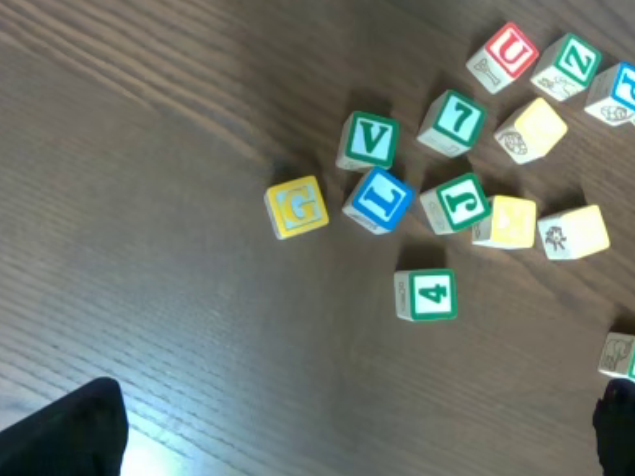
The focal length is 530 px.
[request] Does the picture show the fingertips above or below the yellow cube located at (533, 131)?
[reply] Below.
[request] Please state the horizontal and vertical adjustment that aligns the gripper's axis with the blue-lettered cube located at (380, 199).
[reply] Right 14 millimeters / down 57 millimeters.
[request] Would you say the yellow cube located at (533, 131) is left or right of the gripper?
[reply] Right.
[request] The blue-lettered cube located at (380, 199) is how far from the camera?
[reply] 322 millimeters.
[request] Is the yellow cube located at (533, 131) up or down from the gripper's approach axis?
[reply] Down.
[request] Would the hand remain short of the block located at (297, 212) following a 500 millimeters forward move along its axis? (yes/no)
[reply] No.
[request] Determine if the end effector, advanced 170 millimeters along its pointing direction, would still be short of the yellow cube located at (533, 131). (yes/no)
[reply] Yes.
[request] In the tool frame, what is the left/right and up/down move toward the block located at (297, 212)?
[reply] Left 35 millimeters / down 59 millimeters.
